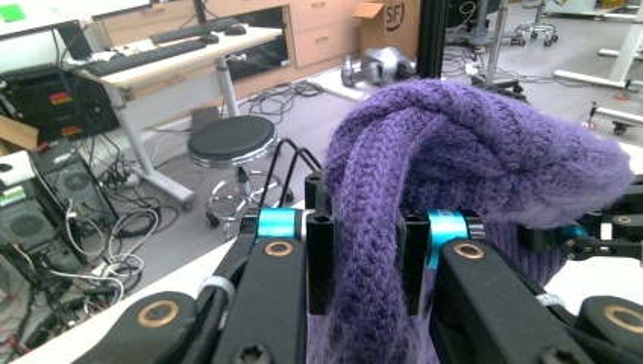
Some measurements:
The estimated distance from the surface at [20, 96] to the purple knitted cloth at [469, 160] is two hundred seventy-five centimetres.
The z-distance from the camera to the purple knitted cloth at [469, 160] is ten centimetres.
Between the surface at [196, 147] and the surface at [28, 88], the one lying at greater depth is the surface at [28, 88].
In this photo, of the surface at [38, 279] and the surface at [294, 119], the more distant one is the surface at [294, 119].
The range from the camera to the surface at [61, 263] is one hundred twenty-one centimetres.
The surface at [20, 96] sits two hundred two centimetres from the camera.
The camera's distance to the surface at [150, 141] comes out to two hundred eighteen centimetres.
